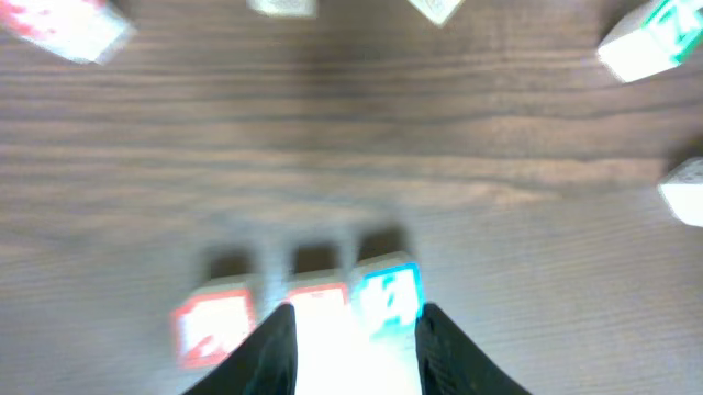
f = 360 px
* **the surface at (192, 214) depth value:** 19.9 centimeters
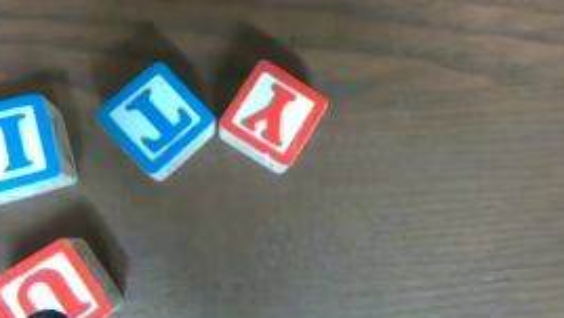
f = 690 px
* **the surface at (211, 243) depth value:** 27.7 centimeters
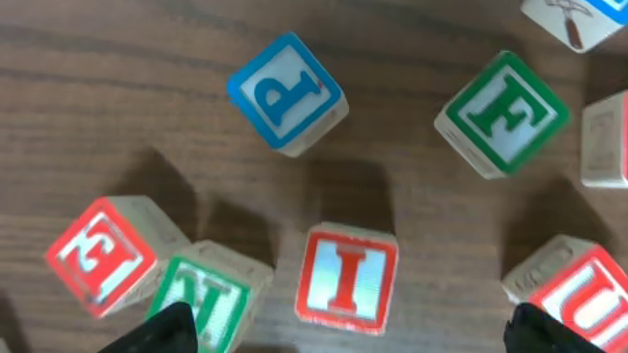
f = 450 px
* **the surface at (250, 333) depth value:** 17.7 centimeters
